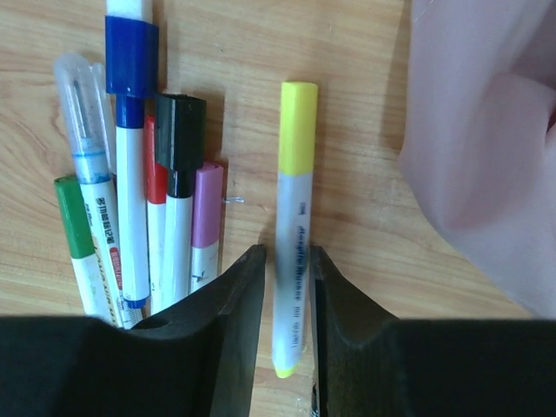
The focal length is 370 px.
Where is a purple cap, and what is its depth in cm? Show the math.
Pixel: (208, 178)
Endpoints: (205, 246), (210, 162)
Size in pixels = √((210 - 205)² + (246 - 162)²) = 84 px
Real size ≈ 3.1 cm
Depth = focal length × real size / size in pixels = 370 × 3.1 / 84 = 13.7 cm
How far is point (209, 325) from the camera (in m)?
0.071
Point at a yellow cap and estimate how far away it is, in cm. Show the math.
Pixel: (298, 110)
Endpoints: (295, 175), (300, 81)
Size in pixels = √((300 - 295)² + (175 - 81)²) = 94 px
Real size ≈ 3.1 cm
Depth = focal length × real size / size in pixels = 370 × 3.1 / 94 = 12.2 cm
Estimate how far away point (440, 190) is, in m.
0.103
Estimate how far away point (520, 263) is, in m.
0.102
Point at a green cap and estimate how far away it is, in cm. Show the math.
Pixel: (65, 184)
Endpoints: (65, 177), (83, 257)
Size in pixels = √((83 - 65)² + (257 - 177)²) = 82 px
Real size ≈ 3.1 cm
Depth = focal length × real size / size in pixels = 370 × 3.1 / 82 = 14.0 cm
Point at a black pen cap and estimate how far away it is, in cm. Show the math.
Pixel: (181, 109)
Endpoints: (179, 197), (181, 95)
Size in pixels = √((181 - 179)² + (197 - 95)²) = 102 px
Real size ≈ 3.4 cm
Depth = focal length × real size / size in pixels = 370 × 3.4 / 102 = 12.3 cm
